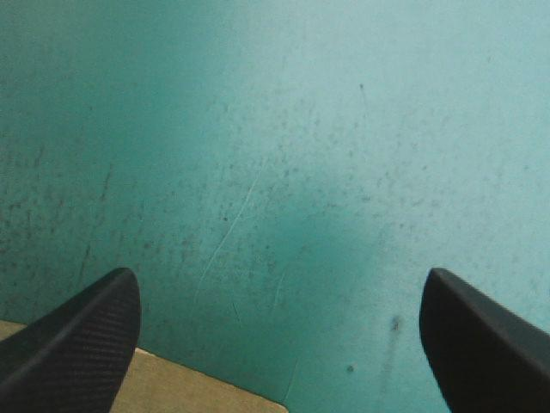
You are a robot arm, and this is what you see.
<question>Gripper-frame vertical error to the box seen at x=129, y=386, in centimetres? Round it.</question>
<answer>Down 13 centimetres.</answer>
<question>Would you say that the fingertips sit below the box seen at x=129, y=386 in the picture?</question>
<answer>No.</answer>
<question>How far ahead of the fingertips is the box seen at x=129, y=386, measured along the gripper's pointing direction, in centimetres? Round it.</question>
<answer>Roughly 10 centimetres.</answer>
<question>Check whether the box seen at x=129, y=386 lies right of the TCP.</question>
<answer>no</answer>
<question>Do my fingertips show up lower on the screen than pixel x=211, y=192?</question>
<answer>Yes.</answer>
